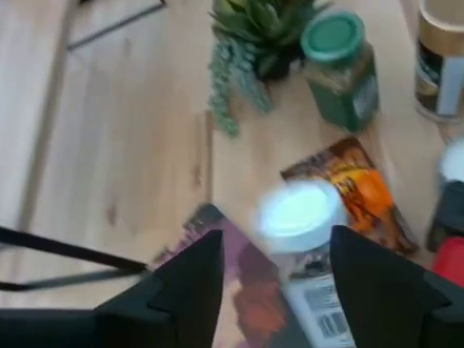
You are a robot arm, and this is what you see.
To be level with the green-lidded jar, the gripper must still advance 16.8 cm.
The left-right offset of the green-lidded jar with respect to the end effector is 5.7 cm right.
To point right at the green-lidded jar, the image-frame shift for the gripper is up.
